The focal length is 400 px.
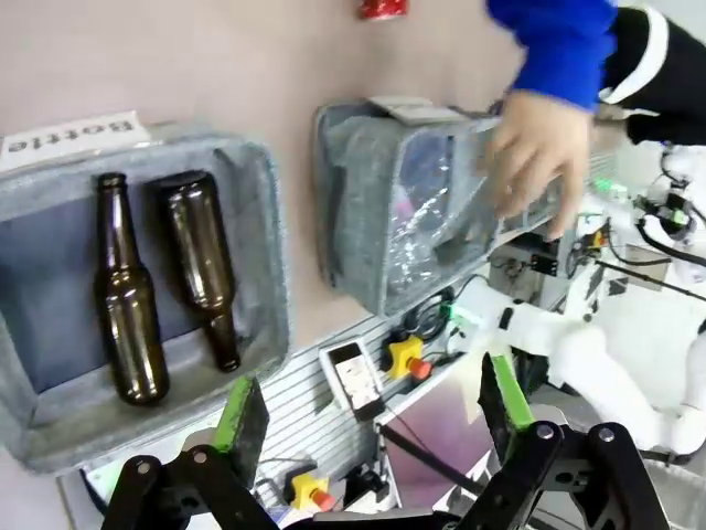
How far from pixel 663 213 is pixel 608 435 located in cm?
84.1

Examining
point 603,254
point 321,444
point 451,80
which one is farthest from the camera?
point 603,254

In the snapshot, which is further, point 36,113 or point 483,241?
point 483,241

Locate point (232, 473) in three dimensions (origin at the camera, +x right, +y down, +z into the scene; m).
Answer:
(-0.030, 0.050, 0.088)

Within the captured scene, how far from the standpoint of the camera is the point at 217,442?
0.102 m

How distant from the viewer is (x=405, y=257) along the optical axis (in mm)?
562

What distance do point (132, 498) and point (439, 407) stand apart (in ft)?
3.367

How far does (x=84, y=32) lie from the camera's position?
22.0cm

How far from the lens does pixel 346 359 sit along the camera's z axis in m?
0.741

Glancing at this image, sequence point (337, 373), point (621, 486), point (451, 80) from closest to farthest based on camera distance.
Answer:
point (621, 486) → point (451, 80) → point (337, 373)

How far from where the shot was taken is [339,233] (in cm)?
41.8

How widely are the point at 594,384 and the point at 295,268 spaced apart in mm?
691

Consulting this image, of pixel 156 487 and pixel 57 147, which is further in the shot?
pixel 57 147

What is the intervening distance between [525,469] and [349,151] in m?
0.336

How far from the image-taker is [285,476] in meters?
0.738

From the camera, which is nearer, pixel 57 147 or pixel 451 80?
pixel 57 147

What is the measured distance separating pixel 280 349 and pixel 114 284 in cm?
17.2

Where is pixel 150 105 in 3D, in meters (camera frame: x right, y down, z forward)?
(-0.168, -0.137, 0.284)

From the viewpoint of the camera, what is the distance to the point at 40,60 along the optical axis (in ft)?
0.666

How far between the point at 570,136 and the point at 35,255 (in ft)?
1.478

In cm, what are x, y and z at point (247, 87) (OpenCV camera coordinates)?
(-9.9, -17.1, 33.9)

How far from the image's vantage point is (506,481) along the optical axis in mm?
76

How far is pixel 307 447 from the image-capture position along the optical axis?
78.6cm
